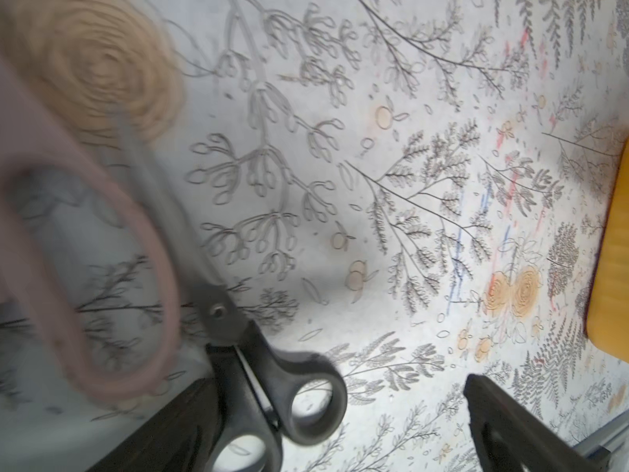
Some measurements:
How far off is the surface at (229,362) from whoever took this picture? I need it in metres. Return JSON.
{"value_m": 0.098}
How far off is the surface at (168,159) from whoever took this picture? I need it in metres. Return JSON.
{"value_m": 0.085}
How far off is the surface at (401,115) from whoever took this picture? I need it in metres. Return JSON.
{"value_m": 0.120}
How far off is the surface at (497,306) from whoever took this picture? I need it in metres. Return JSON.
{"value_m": 0.178}
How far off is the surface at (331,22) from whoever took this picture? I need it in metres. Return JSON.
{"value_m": 0.100}
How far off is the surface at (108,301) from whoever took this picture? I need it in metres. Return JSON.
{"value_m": 0.085}
